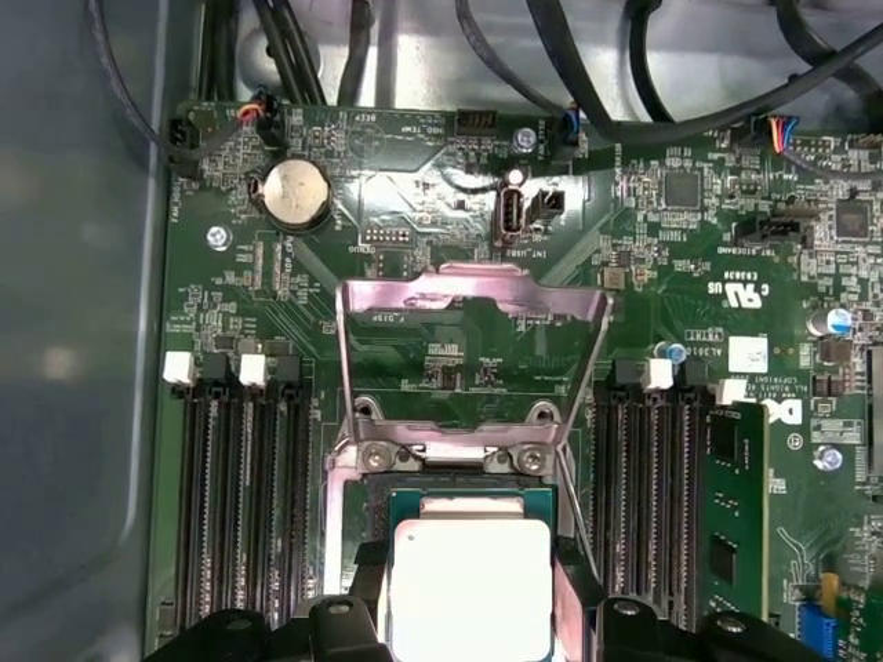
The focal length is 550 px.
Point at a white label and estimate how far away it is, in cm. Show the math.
Location: (747, 350)
Edge pixels: (747, 337), (747, 373)
Size in the image = 373 − 337 = 36 px
Actual size ≈ 1.2 cm
Depth = focal length × actual size / size in the image = 550 × 1.2 / 36 = 18.3 cm
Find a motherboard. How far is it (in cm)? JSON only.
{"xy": [725, 442], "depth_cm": 15.5}
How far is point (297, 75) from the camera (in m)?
0.182
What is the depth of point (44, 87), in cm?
11.5
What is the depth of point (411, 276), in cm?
17.1
